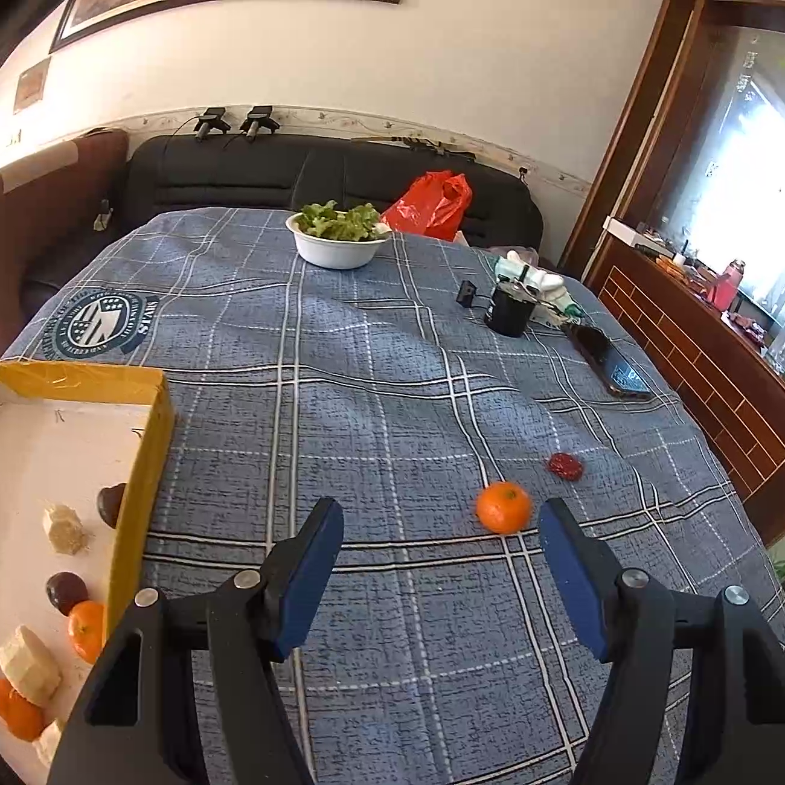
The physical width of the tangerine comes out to 3.9 centimetres.
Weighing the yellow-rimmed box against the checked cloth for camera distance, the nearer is the yellow-rimmed box.
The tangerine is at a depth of 23.6 centimetres.
